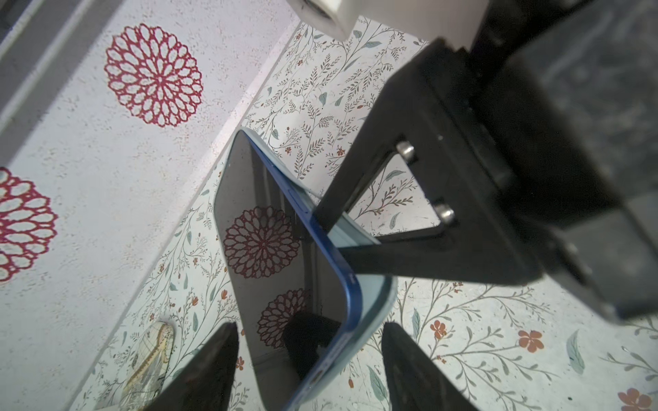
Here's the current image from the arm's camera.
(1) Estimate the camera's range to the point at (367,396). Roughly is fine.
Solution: 25 centimetres.
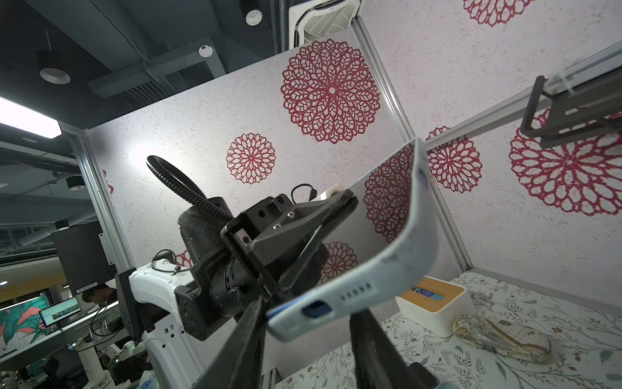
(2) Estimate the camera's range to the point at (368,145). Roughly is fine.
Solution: 81 centimetres.
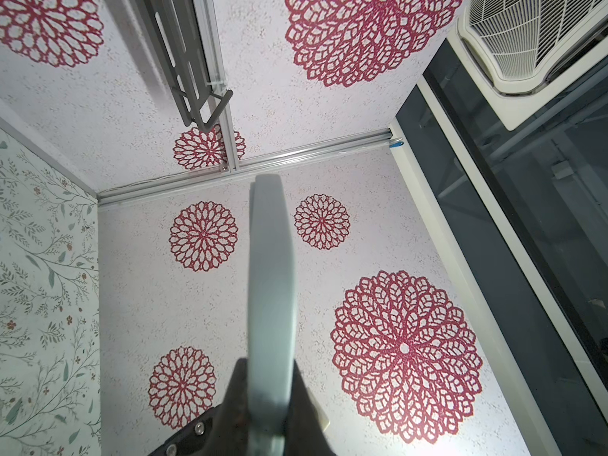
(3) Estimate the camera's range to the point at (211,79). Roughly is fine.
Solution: 48 centimetres.
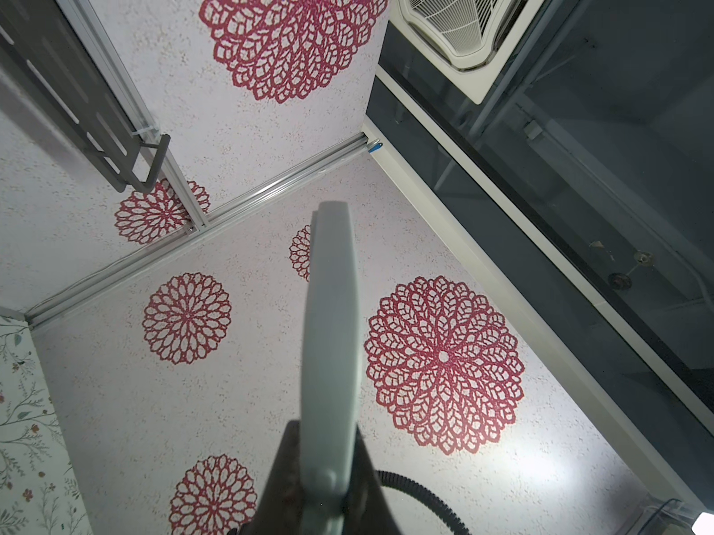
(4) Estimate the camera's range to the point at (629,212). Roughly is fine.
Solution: 185 centimetres.
